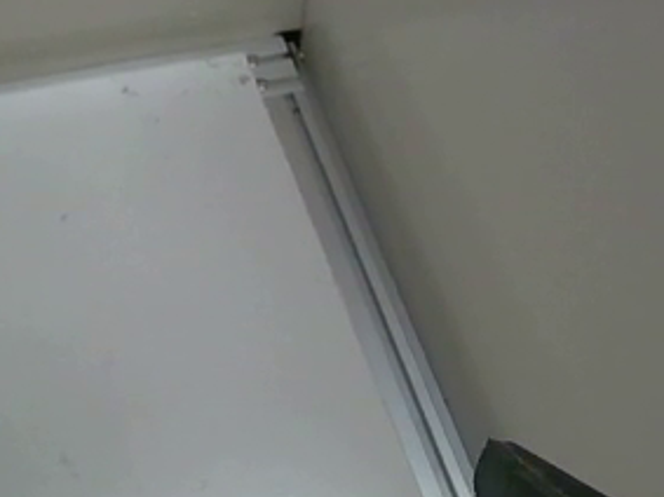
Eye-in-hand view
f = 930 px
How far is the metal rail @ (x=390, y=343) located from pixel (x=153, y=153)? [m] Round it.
~0.25m.
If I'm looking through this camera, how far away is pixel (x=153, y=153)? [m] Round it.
~0.75m.
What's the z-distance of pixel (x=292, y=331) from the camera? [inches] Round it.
~27in.
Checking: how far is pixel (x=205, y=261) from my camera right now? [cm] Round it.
~70cm.
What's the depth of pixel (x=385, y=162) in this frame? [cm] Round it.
~74cm.
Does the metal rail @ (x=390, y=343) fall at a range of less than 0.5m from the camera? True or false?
False.
